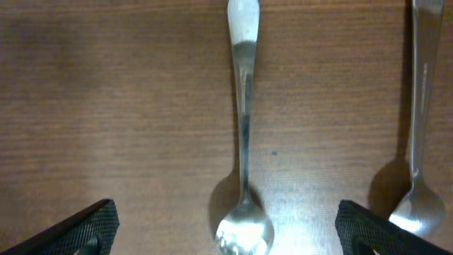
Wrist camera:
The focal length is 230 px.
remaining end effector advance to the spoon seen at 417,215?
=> Looks like 4.8 cm.
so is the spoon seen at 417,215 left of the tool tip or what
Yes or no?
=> no
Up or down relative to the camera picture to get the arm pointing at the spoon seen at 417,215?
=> Down, in the image.
